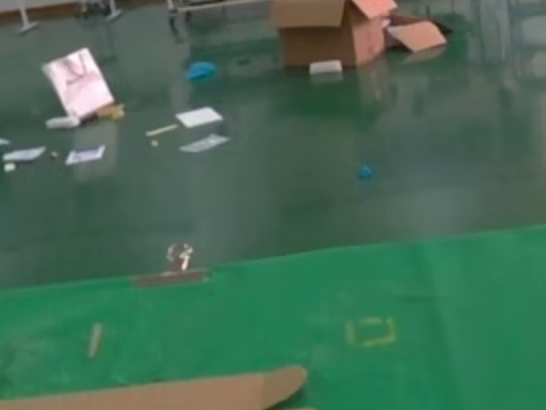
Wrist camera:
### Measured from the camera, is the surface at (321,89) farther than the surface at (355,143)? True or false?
True

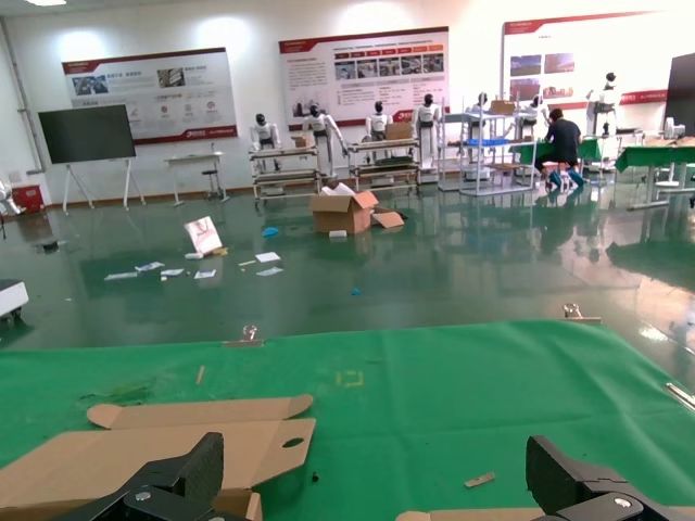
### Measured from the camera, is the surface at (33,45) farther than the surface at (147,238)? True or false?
True

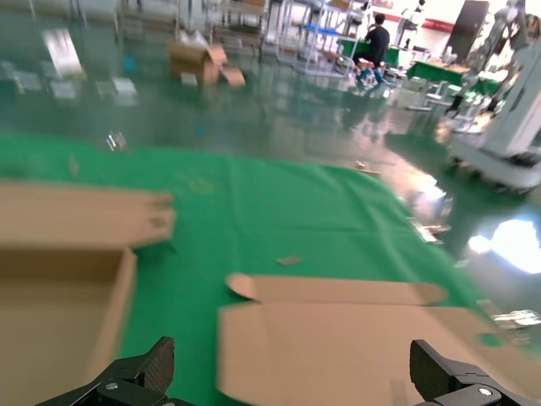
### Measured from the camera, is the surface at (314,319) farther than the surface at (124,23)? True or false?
False

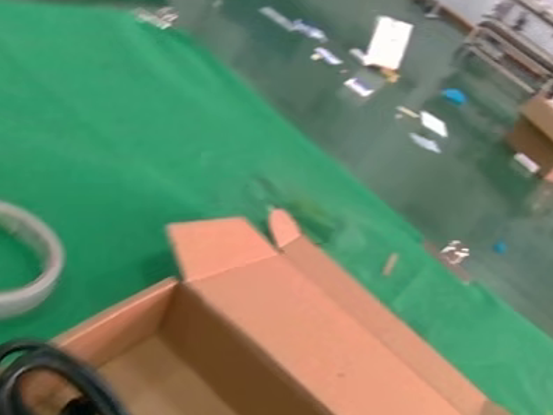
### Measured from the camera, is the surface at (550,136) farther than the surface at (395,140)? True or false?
True

